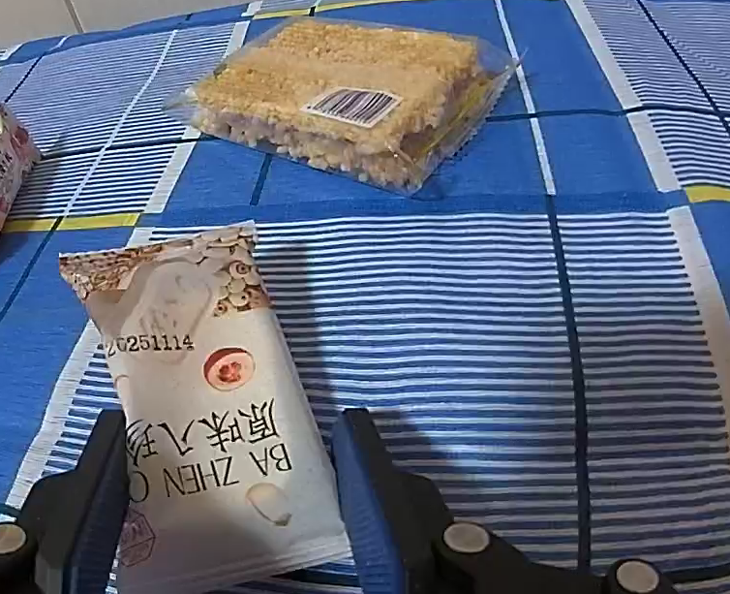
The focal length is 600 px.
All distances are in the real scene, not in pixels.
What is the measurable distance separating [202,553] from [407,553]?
47mm

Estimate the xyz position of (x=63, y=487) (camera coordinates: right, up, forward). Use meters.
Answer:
(-0.047, -0.032, 0.084)

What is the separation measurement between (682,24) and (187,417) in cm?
27.4

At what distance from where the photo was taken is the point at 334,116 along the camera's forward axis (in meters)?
0.177

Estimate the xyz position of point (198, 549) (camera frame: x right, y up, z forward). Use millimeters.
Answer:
(-30, -49, 105)

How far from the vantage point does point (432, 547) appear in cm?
8.1

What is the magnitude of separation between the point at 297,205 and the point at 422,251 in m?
0.046

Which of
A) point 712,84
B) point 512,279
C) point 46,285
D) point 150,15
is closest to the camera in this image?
point 512,279

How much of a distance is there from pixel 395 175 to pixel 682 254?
0.090 meters

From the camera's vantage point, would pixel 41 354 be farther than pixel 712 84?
No

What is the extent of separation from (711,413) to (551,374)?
0.042 meters

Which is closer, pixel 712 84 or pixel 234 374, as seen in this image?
pixel 234 374

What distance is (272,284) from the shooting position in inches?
6.51

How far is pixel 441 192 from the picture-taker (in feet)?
0.596

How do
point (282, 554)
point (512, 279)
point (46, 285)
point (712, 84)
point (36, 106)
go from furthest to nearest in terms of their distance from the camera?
point (36, 106) → point (712, 84) → point (46, 285) → point (512, 279) → point (282, 554)

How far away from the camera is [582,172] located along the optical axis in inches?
7.05

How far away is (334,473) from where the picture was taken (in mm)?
119

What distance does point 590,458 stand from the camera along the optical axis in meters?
0.120

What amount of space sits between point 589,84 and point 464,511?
170 millimetres

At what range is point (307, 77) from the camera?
0.200m

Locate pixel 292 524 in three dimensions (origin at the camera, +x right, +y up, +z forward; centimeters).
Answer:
(-1.3, -4.4, 11.0)

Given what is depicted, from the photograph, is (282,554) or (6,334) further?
(6,334)

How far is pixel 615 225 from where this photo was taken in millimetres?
163
